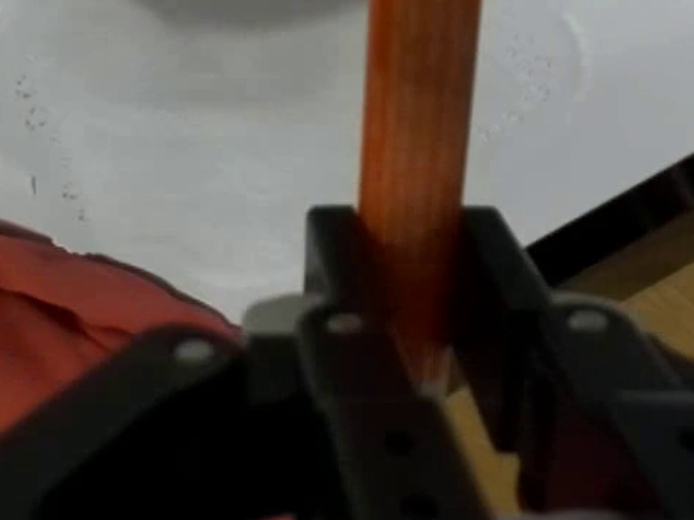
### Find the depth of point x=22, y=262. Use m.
0.466m

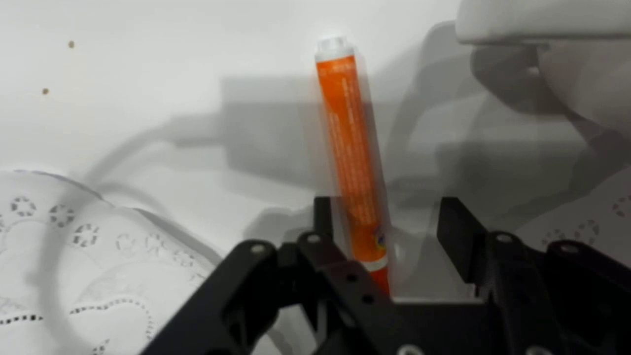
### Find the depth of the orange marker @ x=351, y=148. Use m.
0.157m

